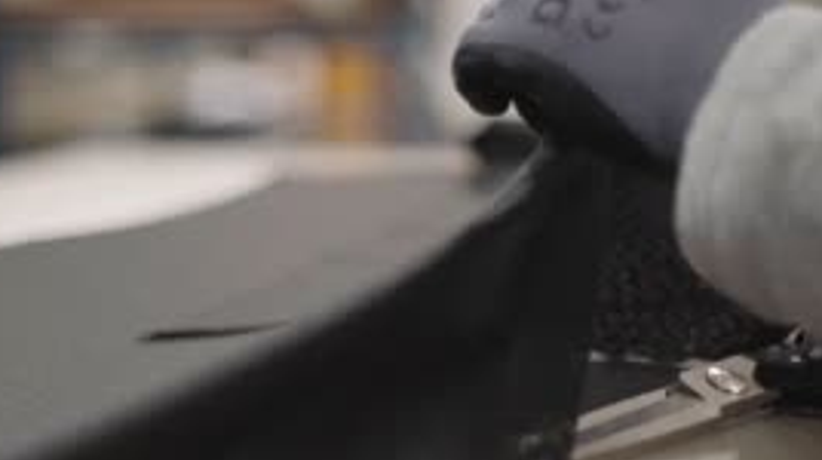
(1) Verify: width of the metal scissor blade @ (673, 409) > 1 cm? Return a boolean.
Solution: True
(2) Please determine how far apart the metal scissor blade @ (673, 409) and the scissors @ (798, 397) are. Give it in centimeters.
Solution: They're about 5.6 cm apart.
